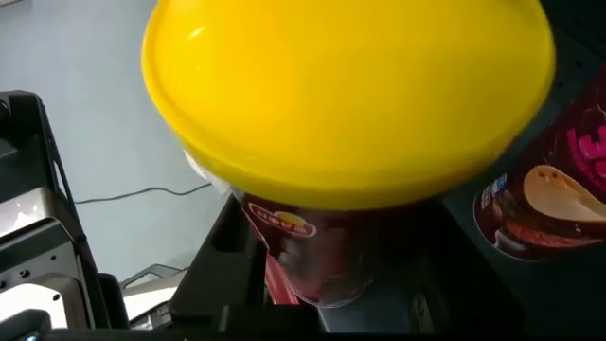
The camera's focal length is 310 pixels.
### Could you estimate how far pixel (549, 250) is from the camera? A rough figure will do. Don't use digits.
Twenty centimetres

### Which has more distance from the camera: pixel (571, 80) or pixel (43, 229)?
Pixel (43, 229)

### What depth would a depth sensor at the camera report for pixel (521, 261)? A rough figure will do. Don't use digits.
Twenty-two centimetres

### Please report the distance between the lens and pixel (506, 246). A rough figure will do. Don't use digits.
Twenty-two centimetres

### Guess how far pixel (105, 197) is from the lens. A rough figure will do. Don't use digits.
One hundred twenty-seven centimetres

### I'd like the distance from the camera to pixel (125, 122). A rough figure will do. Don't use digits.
One hundred forty-two centimetres

